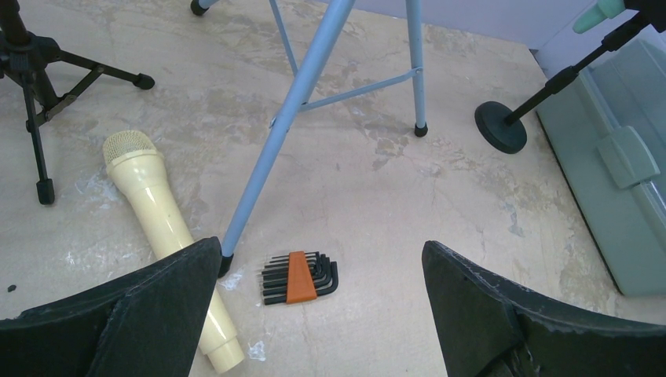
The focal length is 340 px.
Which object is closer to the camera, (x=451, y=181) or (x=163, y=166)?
(x=163, y=166)

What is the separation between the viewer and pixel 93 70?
1.043 ft

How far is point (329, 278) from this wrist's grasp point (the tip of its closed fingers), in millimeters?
218

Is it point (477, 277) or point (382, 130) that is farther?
point (382, 130)

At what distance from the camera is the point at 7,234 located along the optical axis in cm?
27.8

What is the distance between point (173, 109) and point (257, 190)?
7.11 inches

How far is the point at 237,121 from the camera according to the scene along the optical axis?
415 mm

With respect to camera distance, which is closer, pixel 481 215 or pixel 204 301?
pixel 204 301

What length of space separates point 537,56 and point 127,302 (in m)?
1.06

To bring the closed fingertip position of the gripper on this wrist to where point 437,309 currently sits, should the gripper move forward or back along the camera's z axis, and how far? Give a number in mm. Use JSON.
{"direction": "back", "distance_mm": 22}

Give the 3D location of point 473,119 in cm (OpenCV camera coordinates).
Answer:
(24.6, -12.7, 61.0)

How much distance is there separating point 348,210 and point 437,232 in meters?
0.13

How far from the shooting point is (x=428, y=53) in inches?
25.60

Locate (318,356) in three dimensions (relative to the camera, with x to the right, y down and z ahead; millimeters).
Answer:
(-18, 163, 331)

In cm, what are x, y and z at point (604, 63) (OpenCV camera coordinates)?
(47.3, -22.5, 59.4)

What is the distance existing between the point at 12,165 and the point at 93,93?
0.10m

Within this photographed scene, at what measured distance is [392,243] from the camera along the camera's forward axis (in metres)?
0.42

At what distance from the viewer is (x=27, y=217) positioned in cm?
28.9

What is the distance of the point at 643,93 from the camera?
1.767ft

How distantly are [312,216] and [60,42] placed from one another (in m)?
0.34

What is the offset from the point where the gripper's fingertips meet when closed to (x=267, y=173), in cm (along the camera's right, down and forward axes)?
(-5.2, -3.9, 13.9)

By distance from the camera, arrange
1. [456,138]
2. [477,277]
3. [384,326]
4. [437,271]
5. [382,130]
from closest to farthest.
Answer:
[477,277]
[437,271]
[384,326]
[382,130]
[456,138]

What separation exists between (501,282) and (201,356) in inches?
11.19

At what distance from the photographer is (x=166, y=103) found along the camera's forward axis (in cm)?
38.8

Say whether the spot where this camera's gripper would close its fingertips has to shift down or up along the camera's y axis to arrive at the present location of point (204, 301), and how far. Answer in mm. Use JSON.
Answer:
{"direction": "down", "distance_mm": 19}

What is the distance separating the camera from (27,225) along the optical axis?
0.939 ft

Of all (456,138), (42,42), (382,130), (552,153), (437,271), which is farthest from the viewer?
(552,153)
